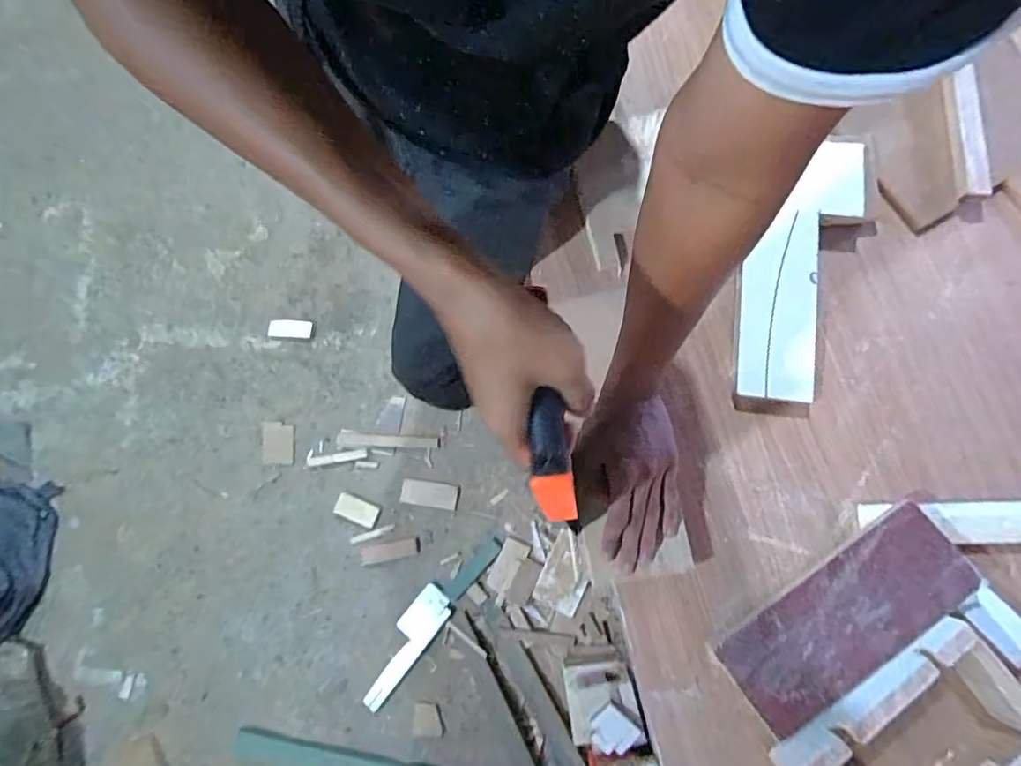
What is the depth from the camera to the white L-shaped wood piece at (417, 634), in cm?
121.3
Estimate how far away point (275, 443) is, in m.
1.35
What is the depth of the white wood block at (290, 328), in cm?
136.1
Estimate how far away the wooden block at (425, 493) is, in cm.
130.7
